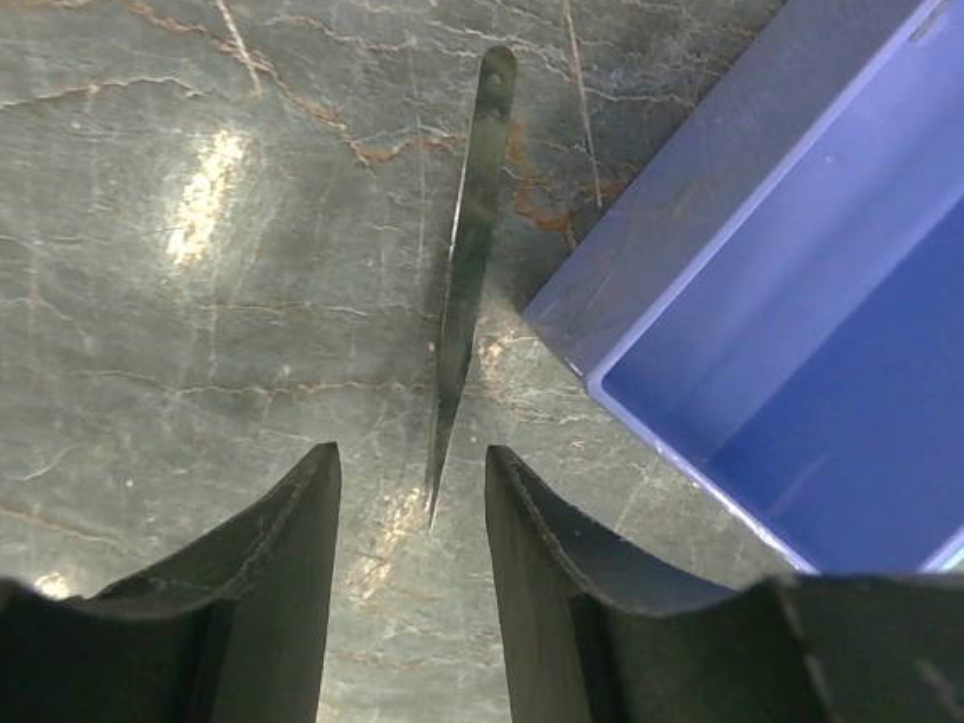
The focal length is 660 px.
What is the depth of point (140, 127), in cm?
15.9
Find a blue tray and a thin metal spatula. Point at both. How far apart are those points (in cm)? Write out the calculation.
Blue tray: pixel (759, 307), depth ~ 17.5 cm
Thin metal spatula: pixel (479, 191), depth ~ 16.8 cm
Gap in the image plane ~ 8.1 cm
Depth gap = 17.5 - 16.8 = 0.7 cm
Straight-line distance = sqrt(gap in the image plane**2 + depth gap**2) = sqrt(8.1**2 + 0.7**2) = 8.1 cm
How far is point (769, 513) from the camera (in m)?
0.153
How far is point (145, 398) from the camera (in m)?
0.177
